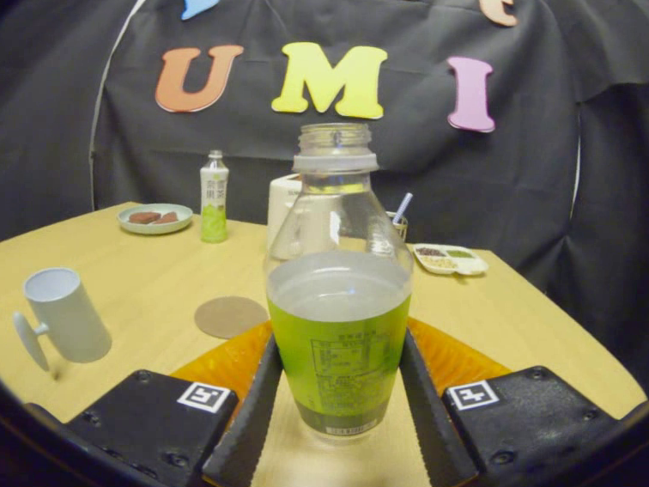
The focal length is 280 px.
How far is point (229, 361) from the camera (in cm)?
9.8
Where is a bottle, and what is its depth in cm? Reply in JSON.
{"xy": [336, 267], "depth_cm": 10.4}
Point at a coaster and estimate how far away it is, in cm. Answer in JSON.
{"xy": [226, 314], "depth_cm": 32.0}
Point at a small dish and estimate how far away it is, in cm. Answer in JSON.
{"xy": [142, 228], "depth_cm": 52.6}
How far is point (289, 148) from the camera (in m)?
0.769
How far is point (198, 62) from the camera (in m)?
0.712
